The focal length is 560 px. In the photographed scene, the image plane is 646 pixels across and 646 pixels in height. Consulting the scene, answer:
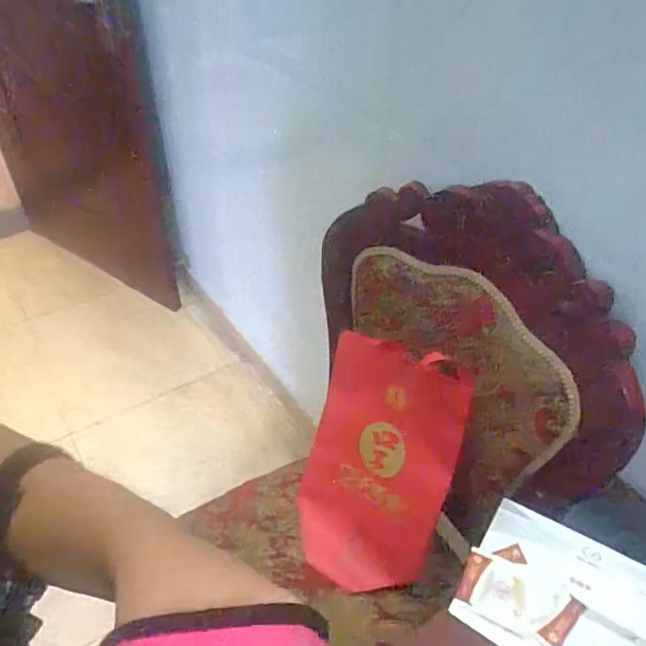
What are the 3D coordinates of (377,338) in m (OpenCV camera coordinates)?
(0.088, 0.024, 0.900)

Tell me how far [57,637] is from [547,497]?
1.973 ft

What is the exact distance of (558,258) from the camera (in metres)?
0.717

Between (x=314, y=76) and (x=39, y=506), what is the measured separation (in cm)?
35.0

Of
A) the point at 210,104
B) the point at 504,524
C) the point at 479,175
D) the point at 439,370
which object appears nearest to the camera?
the point at 210,104

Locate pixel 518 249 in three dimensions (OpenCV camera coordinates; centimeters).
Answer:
(26.3, -9.9, 75.2)

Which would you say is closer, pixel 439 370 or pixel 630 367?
pixel 630 367

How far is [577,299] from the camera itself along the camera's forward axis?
0.698m

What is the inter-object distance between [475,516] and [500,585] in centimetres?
24.3

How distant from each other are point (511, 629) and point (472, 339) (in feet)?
1.230

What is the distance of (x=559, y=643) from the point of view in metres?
0.567

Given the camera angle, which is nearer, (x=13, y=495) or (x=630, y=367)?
(x=13, y=495)

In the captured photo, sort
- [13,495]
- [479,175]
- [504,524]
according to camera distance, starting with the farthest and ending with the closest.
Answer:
1. [479,175]
2. [504,524]
3. [13,495]

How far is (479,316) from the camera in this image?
80.0 centimetres

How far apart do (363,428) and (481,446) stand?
0.194 m

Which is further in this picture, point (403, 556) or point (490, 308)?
point (403, 556)

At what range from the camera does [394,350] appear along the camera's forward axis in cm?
88.9

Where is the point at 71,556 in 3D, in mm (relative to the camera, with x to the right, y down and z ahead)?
(-146, 136, 326)

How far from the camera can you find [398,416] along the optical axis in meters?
0.906

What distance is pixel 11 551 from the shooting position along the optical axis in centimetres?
31.9

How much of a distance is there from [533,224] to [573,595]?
438mm

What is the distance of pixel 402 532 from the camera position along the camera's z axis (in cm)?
90.5

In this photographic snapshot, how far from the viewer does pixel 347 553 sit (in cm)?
92.8
